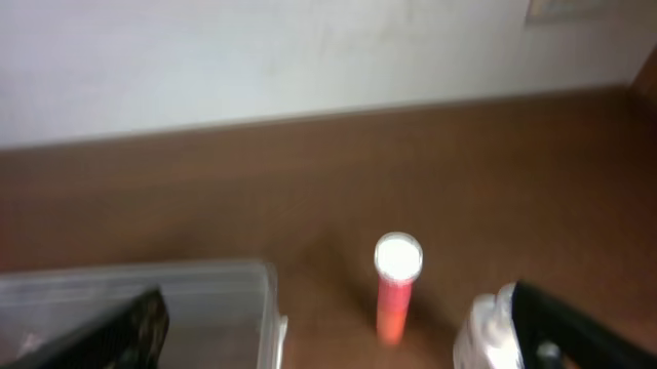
Left of the end effector or right of it, where's the white cap?
(A) right
(B) left
Answer: A
Left of the end effector or right of it, where's the white bottle?
(A) left
(B) right
Answer: B
if the hand moves 93 mm straight ahead, does it still fall short of the white cap
(A) Yes
(B) No
Answer: A
the depth at the white bottle?
(A) 229 mm
(B) 349 mm
(C) 530 mm
Answer: A
